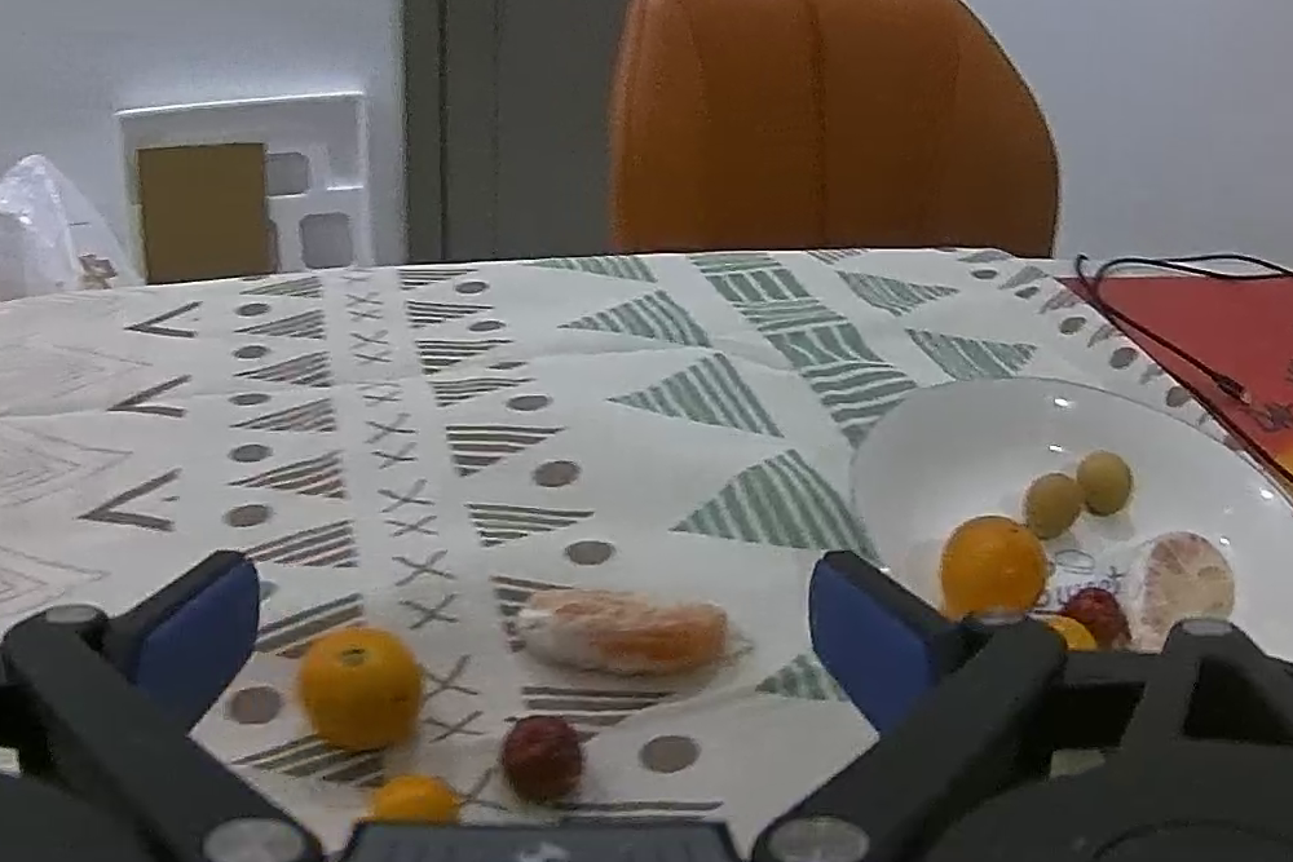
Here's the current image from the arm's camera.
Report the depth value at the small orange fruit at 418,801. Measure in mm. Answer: 238 millimeters, roughly.
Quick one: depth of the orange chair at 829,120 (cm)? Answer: Its depth is about 87.3 centimeters.
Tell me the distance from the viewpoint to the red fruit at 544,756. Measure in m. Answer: Approximately 0.258 meters.
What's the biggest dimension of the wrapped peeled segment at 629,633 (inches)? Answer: Somewhere around 2.9 inches.
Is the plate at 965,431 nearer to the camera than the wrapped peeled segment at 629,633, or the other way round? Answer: The wrapped peeled segment, I think.
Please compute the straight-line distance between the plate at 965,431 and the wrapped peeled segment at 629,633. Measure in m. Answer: 0.188 meters or so.
